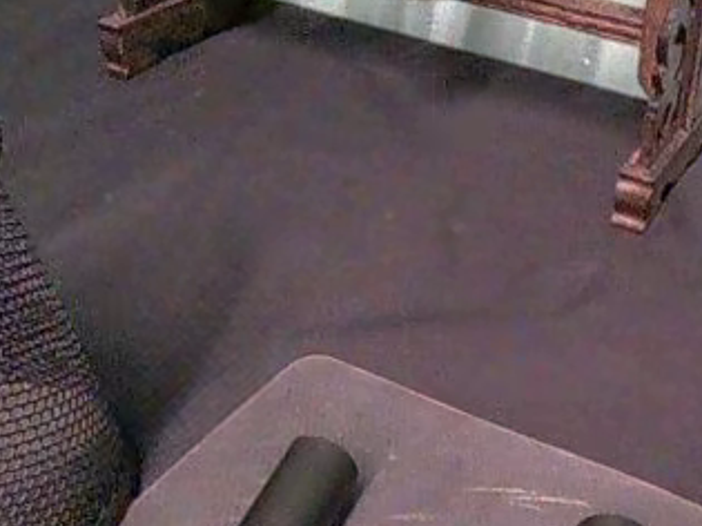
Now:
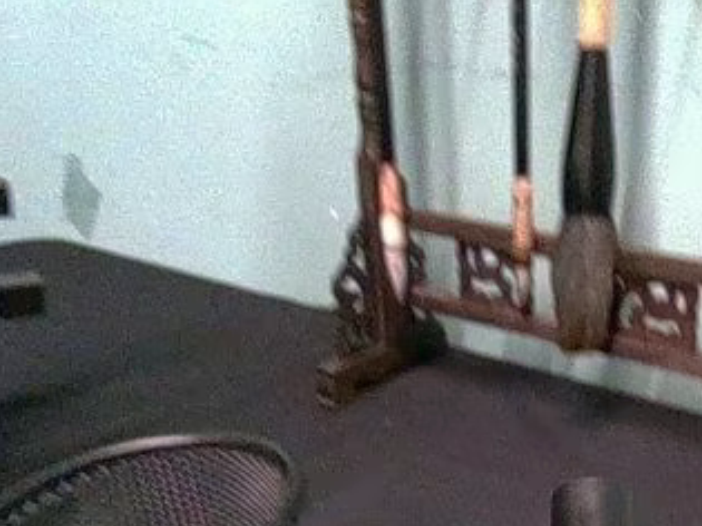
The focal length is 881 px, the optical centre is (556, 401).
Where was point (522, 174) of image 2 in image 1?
out of view
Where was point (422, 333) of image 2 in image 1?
out of view
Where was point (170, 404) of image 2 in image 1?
out of view
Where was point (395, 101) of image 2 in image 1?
out of view
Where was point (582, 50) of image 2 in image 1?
out of view
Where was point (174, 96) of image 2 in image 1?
out of view
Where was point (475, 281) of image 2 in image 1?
out of view
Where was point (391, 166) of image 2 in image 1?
out of view
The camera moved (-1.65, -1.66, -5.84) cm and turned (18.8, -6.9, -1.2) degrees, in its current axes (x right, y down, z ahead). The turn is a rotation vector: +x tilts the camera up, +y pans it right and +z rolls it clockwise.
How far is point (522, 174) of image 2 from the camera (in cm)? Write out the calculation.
In image 1: out of view, so can't triangulate
Depth ≈ 42.2 cm
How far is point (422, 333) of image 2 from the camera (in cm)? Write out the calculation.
In image 1: out of view, so can't triangulate
Depth ≈ 54.9 cm
